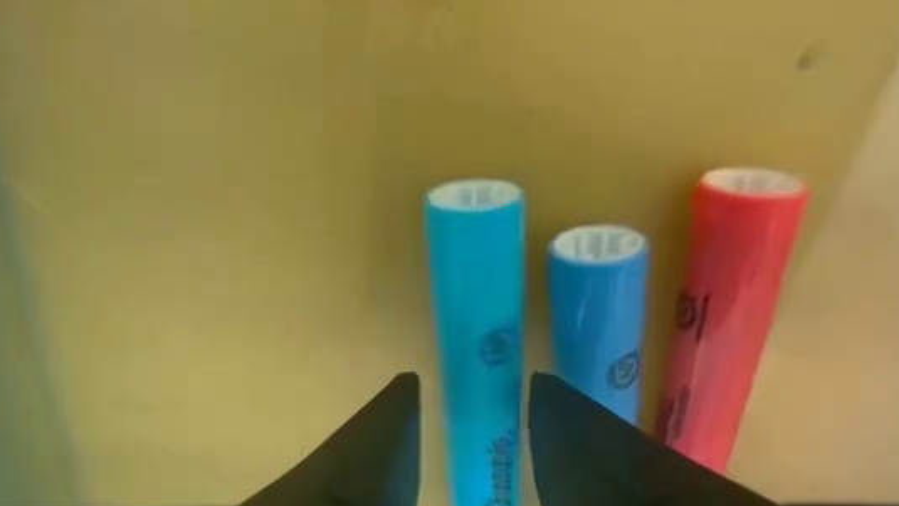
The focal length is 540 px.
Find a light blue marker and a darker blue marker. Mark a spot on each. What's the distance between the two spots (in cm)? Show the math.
Light blue marker: at (476, 394), depth ≈ 10.7 cm
Darker blue marker: at (600, 318), depth ≈ 10.2 cm
Offset in the image plane ≈ 2.7 cm
Depth offset = 10.7 - 10.2 = 0.5 cm
Distance = √(offset in the image plane² + depth offset²) = √(2.7² + 0.5²) = 2.7 cm
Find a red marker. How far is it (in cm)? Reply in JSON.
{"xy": [733, 310], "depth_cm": 10.2}
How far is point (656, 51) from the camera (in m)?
0.098
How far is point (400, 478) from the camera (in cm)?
7.4
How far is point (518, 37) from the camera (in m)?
0.096
